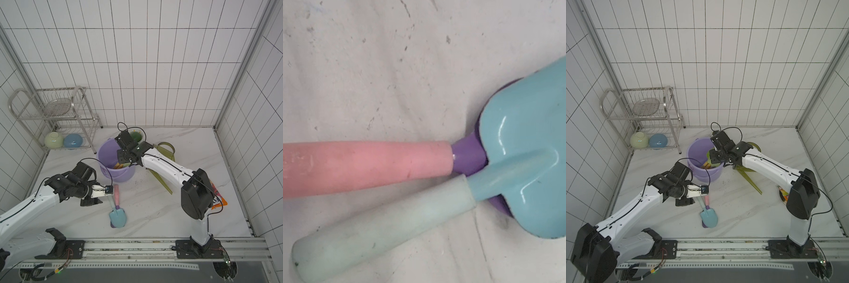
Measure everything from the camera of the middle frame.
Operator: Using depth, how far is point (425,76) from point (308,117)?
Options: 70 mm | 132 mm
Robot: 70 mm
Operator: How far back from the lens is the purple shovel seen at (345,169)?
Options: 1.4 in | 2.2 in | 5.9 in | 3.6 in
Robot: 5.9 in
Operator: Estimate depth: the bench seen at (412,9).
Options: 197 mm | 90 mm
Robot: 197 mm
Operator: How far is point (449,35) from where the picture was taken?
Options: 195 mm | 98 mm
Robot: 195 mm
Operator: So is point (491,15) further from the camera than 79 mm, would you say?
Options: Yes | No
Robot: Yes
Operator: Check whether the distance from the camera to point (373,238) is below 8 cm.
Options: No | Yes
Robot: No
